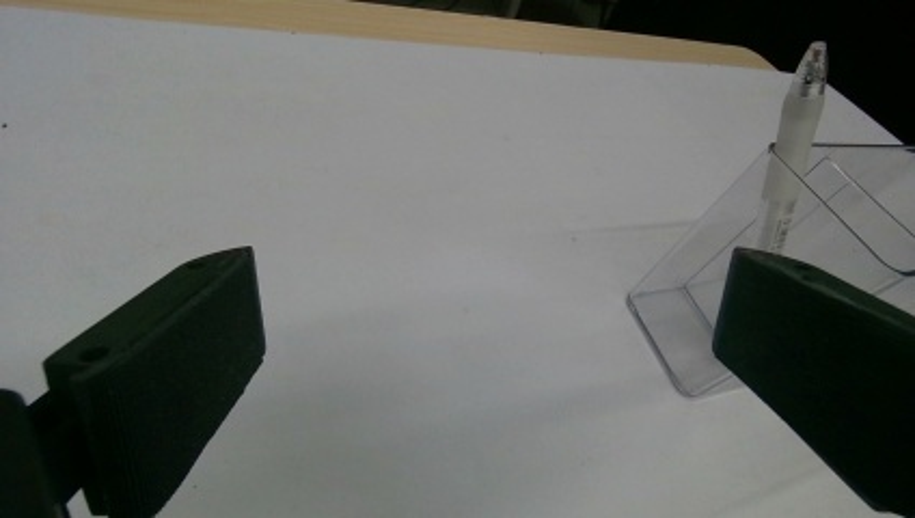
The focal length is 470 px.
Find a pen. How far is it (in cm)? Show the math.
Location: (801, 106)
Edges: (775, 141), (808, 150)
Span in pixels = sqrt((808 - 775)^2 + (150 - 141)^2) = 34 px
Actual span: about 1.1 cm
Distance from the camera = focal length * actual span / span in pixels = 470 * 1.1 / 34 = 15.2 cm
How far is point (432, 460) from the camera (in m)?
0.172
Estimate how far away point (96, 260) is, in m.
0.183
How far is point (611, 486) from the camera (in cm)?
18.4
